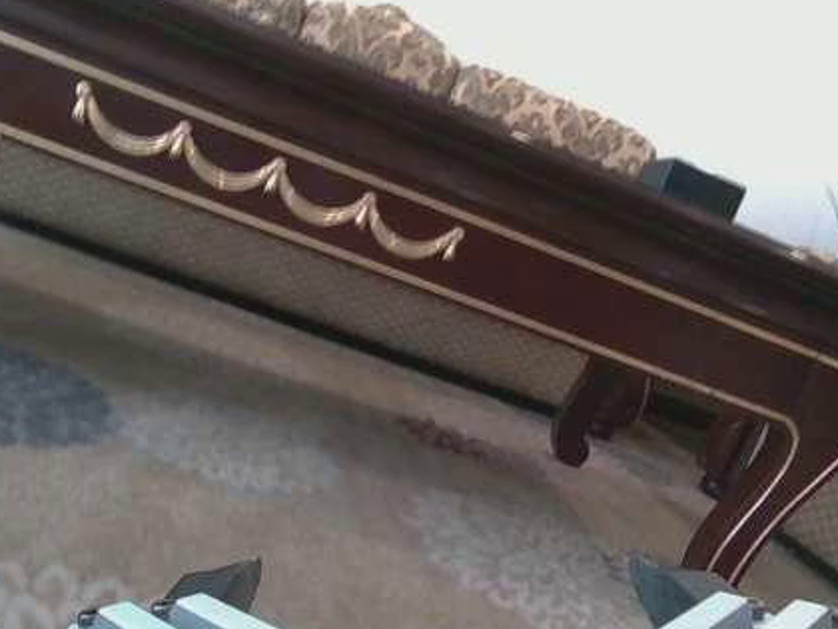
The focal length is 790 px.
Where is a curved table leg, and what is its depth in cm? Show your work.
Pixel: (807, 448)
Opposite edges: (757, 452), (810, 494)
Size in the image = √((810 − 757)² + (494 − 452)²) = 68 px
Actual size ≈ 8.7 cm
Depth = focal length × actual size ÷ size in the image = 790 × 8.7 ÷ 68 = 101.1 cm
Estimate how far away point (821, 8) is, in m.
2.904
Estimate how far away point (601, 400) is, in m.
1.739
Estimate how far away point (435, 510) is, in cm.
114.5
